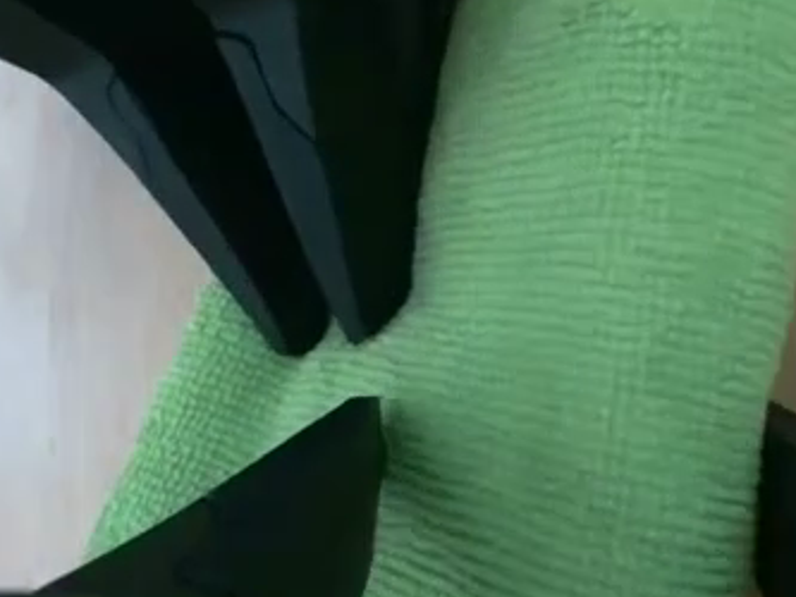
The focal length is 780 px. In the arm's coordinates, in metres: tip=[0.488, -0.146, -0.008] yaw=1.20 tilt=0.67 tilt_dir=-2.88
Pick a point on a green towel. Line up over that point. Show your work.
Green towel: pixel (570, 364)
Where the gripper would land: (555, 435)
Error right in the image ≈ 0.007 m
Error up in the image ≈ 0.009 m
Image right, in the arm's axes = (cos(yaw), sin(yaw)) = (cos(1.20), sin(1.20)) = (0.362, 0.932)
Image up, in the arm's axes = (-sin(yaw), cos(yaw)) = (-0.932, 0.362)
Move = error right × image right + error up × image up = 0.007 × (0.362, 0.932) + 0.009 × (-0.932, 0.362) = (-0.006, 0.010) m
Goal = tip + move = (0.488, -0.146) + (-0.006, 0.010) = (0.482, -0.136) m
Length of the move = √((-0.006)² + 0.010²) = 0.012 m
Lined up before moving (within 0.02 m)? 0.012 < 0.02, so yes
